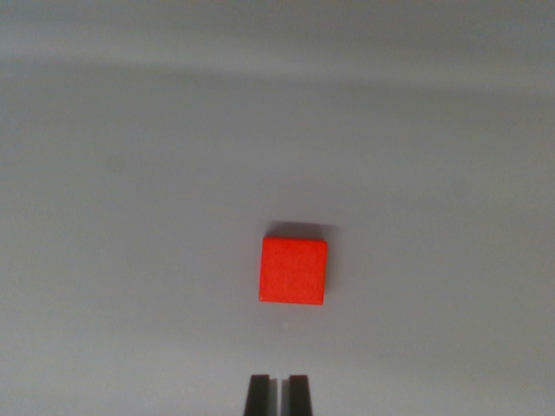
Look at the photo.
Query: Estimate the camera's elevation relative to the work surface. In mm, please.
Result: 376 mm.
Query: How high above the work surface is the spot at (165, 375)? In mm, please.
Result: 0 mm.
